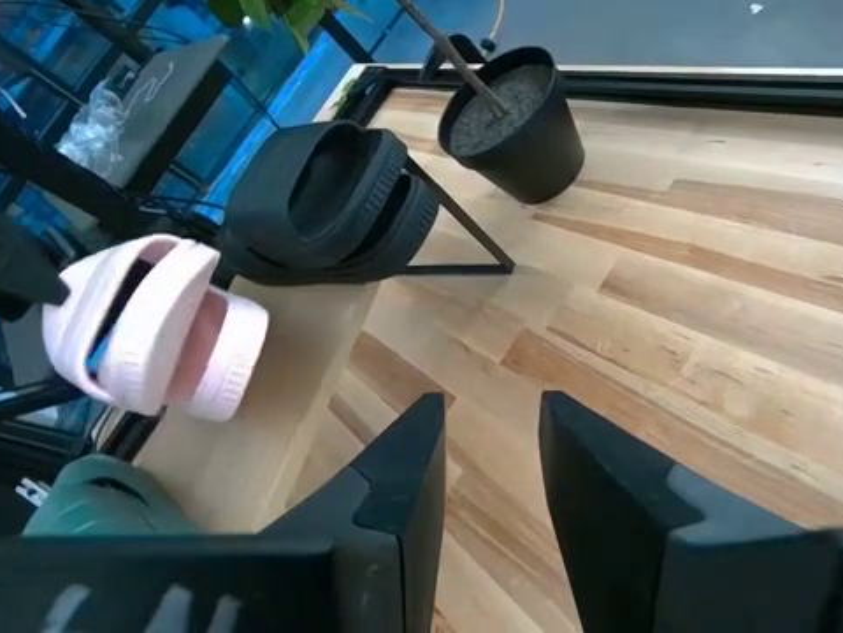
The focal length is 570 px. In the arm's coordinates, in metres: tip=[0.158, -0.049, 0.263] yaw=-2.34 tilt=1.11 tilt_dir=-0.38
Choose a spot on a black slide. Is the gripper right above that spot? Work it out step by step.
Black slide: pixel (311, 192)
Going straight down, the gripper lands at: (792, 602)
Error right in the picture: about -0.158 m
Error up in the picture: about 0.213 m
Picture right, in the arm's axes = (cos(yaw), sin(yaw)) = (cos(-2.34), sin(-2.34)) = (-0.696, -0.718)
Picture up, in the arm's axes = (-sin(yaw), cos(yaw)) = (0.718, -0.696)
Move = error right * picture right + error up * picture up = -0.158 * (-0.696, -0.718) + 0.213 * (0.718, -0.696) = (0.263, -0.035) m
Goal = tip + move = (0.158, -0.049) + (0.263, -0.035) = (0.421, -0.084) m
Length of the move = sqrt(0.263^2 + (-0.035)^2) = 0.265 m
Lined up (within 0.02 m)? 0.265 >= 0.02, so no
